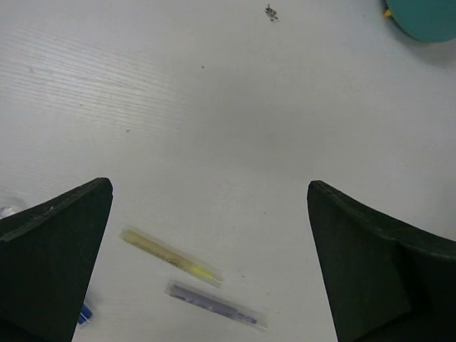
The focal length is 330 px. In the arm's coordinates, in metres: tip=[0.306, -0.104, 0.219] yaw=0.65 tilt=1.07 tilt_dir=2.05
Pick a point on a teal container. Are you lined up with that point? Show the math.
Teal container: at (423, 4)
Spot straight below the gripper: (158, 194)
Offset right in the image ≈ 0.302 m
Offset up in the image ≈ 0.229 m
Image right, in the arm's axes = (cos(yaw), sin(yaw)) = (cos(0.65), sin(0.65)) = (0.796, 0.605)
Image up, in the arm's axes = (-sin(yaw), cos(yaw)) = (-0.605, 0.796)
Move = offset right * image right + offset up * image up = 0.302 * (0.796, 0.605) + 0.229 * (-0.605, 0.796) = (0.102, 0.365) m
New position = tip + move = (0.306, -0.104) + (0.102, 0.365) = (0.408, 0.261) m
Distance to move = sqrt(0.102^2 + 0.365^2) = 0.379 m
Lined up (within 0.02 m)? 0.379 >= 0.02, so no
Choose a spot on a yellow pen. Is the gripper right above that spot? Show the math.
Yellow pen: at (133, 236)
Spot straight below the gripper: (158, 194)
Offset right in the image ≈ -0.024 m
Offset up in the image ≈ -0.043 m
Image right, in the arm's axes = (cos(yaw), sin(yaw)) = (cos(0.65), sin(0.65)) = (0.796, 0.605)
Image up, in the arm's axes = (-sin(yaw), cos(yaw)) = (-0.605, 0.796)
Move = offset right * image right + offset up * image up = -0.024 * (0.796, 0.605) + (-0.043) * (-0.605, 0.796) = (0.007, -0.049) m
New position = tip + move = (0.306, -0.104) + (0.007, -0.049) = (0.313, -0.153) m
Distance to move = sqrt(0.007^2 + (-0.049)^2) = 0.049 m
Lined up (within 0.02 m)? 0.049 >= 0.02, so no
